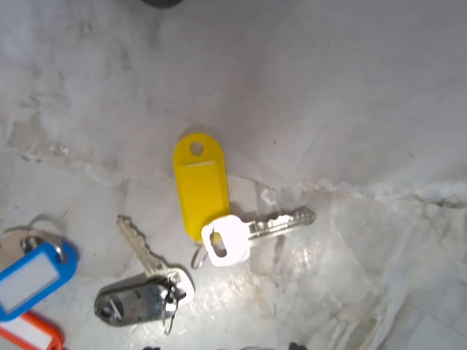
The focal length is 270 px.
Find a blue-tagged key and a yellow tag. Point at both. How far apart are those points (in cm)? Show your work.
Blue-tagged key: pixel (17, 288), depth ≈ 13.0 cm
Yellow tag: pixel (198, 153), depth ≈ 11.6 cm
Gap across the image ≈ 10.8 cm
Depth gap = 13.0 - 11.6 = 1.4 cm
Distance = sqrt(gap across the image^2 + depth gap^2) = sqrt(10.8^2 + 1.4^2) = 10.9 cm
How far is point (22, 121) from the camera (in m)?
0.116
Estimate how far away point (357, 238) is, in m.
0.126
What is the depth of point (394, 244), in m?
0.126
